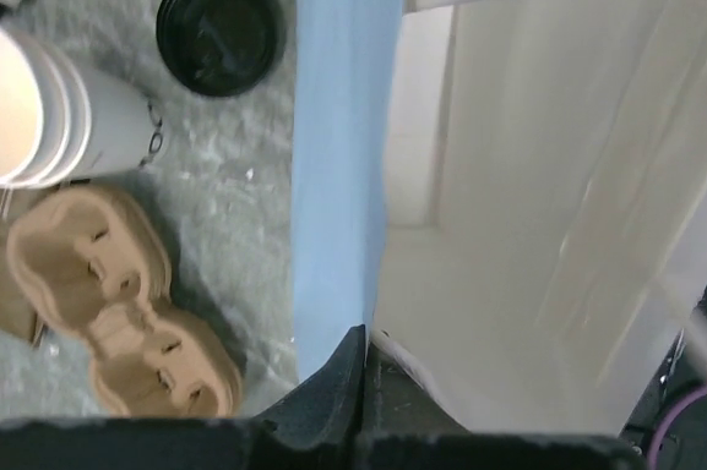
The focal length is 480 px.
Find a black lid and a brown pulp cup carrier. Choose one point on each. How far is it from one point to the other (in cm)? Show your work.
Black lid: pixel (222, 36), depth ≈ 36.2 cm
Brown pulp cup carrier: pixel (88, 260), depth ≈ 39.6 cm
Gap in the image plane ≈ 20.9 cm
Depth gap = 39.6 − 36.2 = 3.4 cm
Total distance = √(gap in the image plane² + depth gap²) = √(20.9² + 3.4²) = 21.2 cm
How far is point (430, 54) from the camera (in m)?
0.322
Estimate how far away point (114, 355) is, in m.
0.377
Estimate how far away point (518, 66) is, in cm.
28.3
